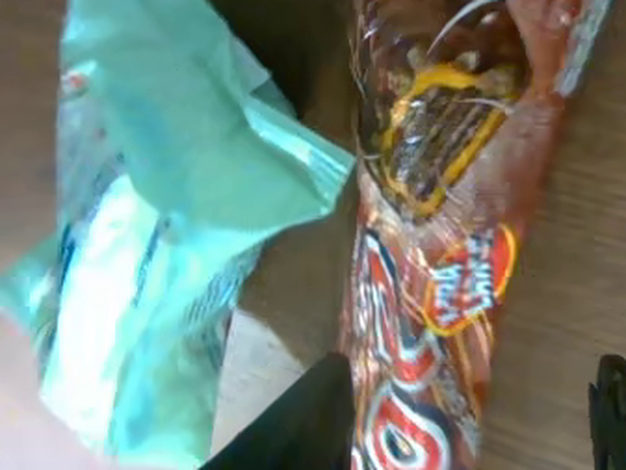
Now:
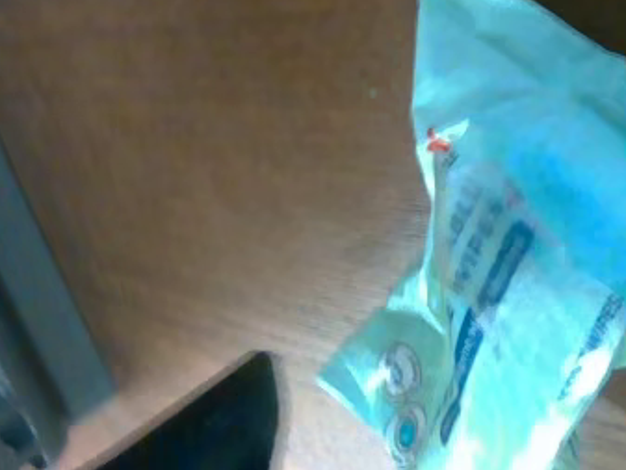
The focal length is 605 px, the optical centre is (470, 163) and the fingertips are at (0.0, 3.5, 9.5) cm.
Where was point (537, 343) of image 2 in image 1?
[111, 254]
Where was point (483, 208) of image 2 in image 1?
[91, 139]
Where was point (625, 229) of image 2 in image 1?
[189, 169]
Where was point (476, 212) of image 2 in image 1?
[86, 142]
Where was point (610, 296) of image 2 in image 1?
[159, 219]
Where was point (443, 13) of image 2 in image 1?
out of view
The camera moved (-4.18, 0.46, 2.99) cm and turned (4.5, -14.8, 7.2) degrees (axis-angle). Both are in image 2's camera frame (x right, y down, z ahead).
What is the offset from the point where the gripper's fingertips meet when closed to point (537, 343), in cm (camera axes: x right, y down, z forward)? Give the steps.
Match in image 1: (111, 254)
Lens distortion: small
With the camera's turn undone = (111, 254) rotated by (-4.5, 14.8, -7.2) degrees = (309, 323)
Shift in x = 309 − 537 = -228 px
Pixels from centre = 309 − 470 = -161 px
Depth = (focal length × move right − pixels from centre × move ahead) / shift = (605 × (-4.18) − (-161) × 2.99) / (-228) = (-2528.9 − (-481.39)) / (-228) = -2047.51 / (-228) = 9.0 cm
Right of the camera = (x − centre x) × depth / focal length = (537 − 470) × 9.0 / 605 = 1.0 cm
Down from the camera = (y − centre y) × depth / focal length = (343 − 163) × 9.0 / 605 = 2.7 cm
Offset = (right, down, depth) − fingertips = (1.0, 2.7, 9.0) − (0.0, 3.5, 9.5) = (1.0, -0.8, -0.5) cm
Between the fingers? yes
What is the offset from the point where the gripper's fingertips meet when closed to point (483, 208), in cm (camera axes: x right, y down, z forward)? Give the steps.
Match in image 1: (91, 139)
Lens distortion: small
With the camera's turn undone = (91, 139) rotated by (-4.5, 14.8, -7.2) degrees = (284, 220)
Shift in x = 284 − 483 = -199 px
Pixels from centre = 284 − 470 = -186 px
Depth = (focal length × move right − pixels from centre × move ahead) / shift = (605 × (-4.18) − (-186) × 2.99) / (-199) = (-2528.9 − (-556.14)) / (-199) = -1972.76 / (-199) = 9.9 cm
Right of the camera = (x − centre x) × depth / focal length = (483 − 470) × 9.9 / 605 = 0.2 cm
Down from the camera = (y − centre y) × depth / focal length = (208 − 163) × 9.9 / 605 = 0.7 cm
Offset = (right, down, depth) − fingertips = (0.2, 0.7, 9.9) − (0.0, 3.5, 9.5) = (0.2, -2.8, 0.4) cm
Between the fingers? no
